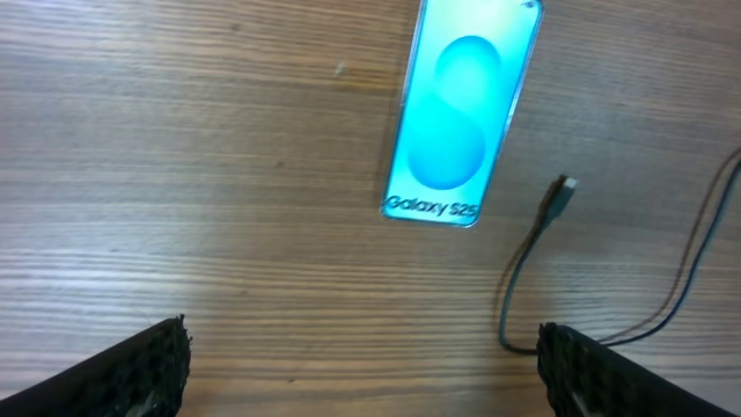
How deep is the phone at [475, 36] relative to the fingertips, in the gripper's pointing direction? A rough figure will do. about 0.17 m
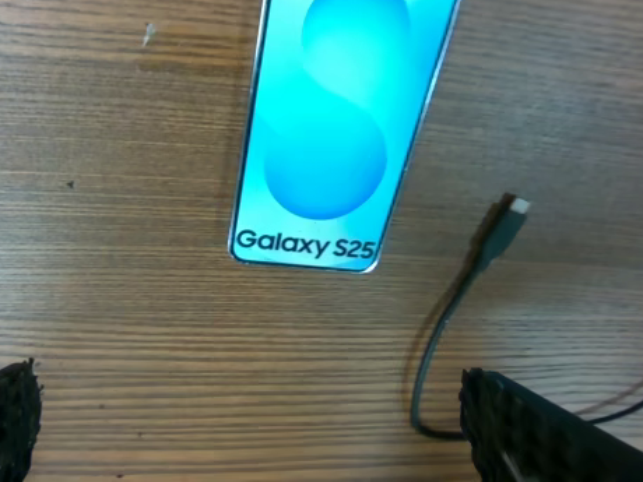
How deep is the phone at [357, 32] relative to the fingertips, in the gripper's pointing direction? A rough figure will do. about 0.11 m
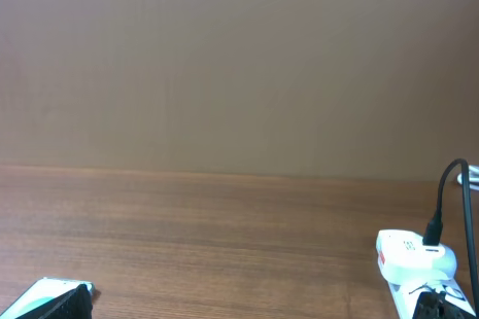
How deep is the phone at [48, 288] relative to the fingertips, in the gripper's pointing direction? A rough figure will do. about 0.20 m
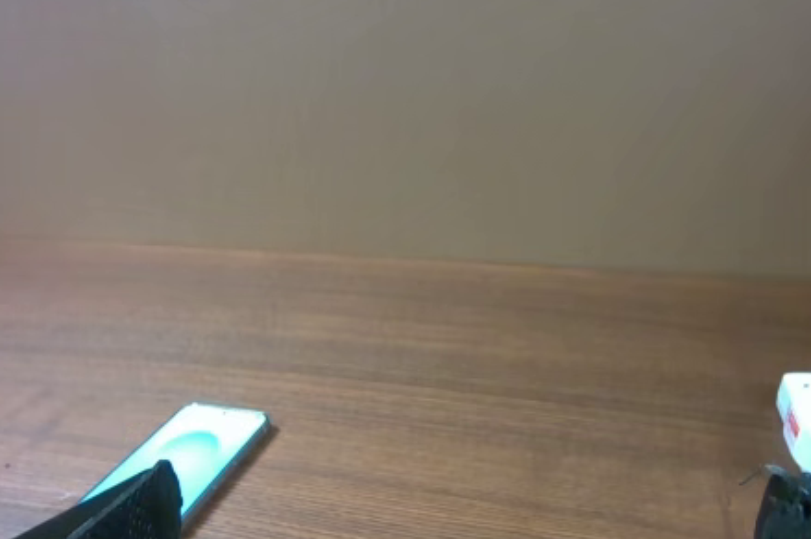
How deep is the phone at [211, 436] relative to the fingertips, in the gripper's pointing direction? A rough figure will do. about 0.24 m
